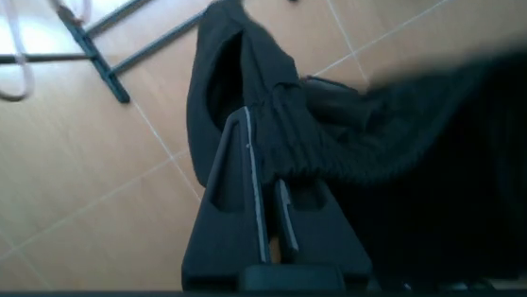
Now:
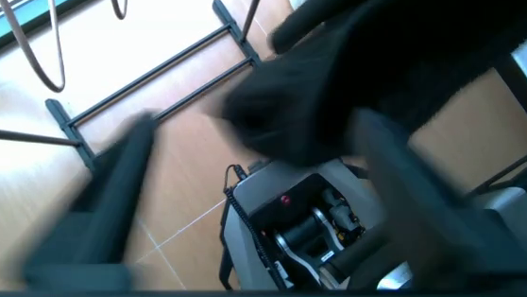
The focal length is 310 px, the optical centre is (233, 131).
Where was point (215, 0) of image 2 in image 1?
out of view
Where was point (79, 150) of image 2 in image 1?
[95, 64]
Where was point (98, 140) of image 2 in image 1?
[113, 53]
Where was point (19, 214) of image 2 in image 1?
[46, 120]
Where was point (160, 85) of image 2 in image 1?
out of view
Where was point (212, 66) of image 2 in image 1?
out of view
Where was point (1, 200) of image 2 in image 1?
[28, 106]
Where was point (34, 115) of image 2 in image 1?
[48, 24]
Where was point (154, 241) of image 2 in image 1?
[169, 154]
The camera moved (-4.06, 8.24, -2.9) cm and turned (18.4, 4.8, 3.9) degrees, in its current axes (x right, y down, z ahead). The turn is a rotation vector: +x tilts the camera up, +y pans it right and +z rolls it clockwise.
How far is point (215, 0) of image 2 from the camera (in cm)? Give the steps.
Same point in image 1: out of view, so can't triangulate
Depth by eye ≈ 125.6 cm
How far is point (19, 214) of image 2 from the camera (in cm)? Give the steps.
Same point in image 1: (46, 120)
Lens distortion: small
With the camera's turn undone = (46, 120) rotated by (-18.4, -4.8, -3.9) degrees = (1, 240)
Parallax in y = 240 − 214 = 26 px
Pixels from centre = 240 − 131 = 109 px
Depth = (focal length × move down − pixels from centre × move ahead) ÷ parallax = (310 × 8.24 − 109 × (-2.9)) ÷ 26 = (2554.4 − (-316.1)) ÷ 26 = 2870.5 ÷ 26 = 110.4 cm
